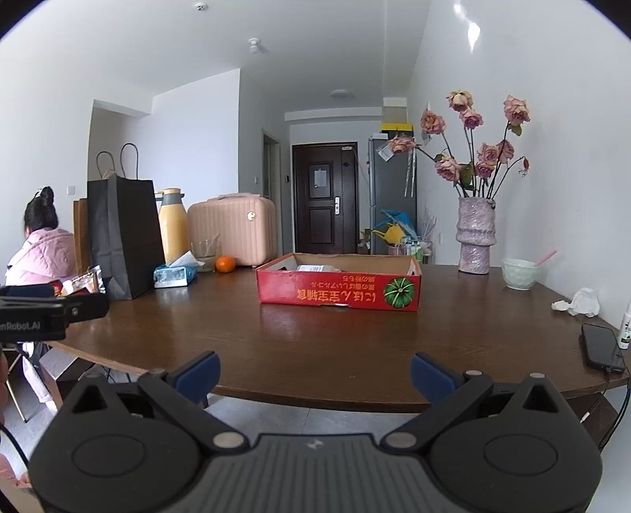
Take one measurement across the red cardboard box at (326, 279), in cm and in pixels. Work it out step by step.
Real size: about 31.5 cm
Edge pixels: (257, 277), (420, 284)
Apparent size = sqrt((420 - 257)^2 + (284 - 277)^2) = 163 px
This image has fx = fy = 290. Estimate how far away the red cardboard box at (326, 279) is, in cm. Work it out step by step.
Distance from the camera = focal length * real size / apparent size = 290 * 31.5 / 163 = 56.0 cm
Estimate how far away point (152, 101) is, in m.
2.870
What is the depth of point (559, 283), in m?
0.586
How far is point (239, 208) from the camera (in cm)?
90.8
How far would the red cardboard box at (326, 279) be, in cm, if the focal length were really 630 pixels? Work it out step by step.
Distance from the camera = focal length * real size / apparent size = 630 * 31.5 / 163 = 121.7 cm
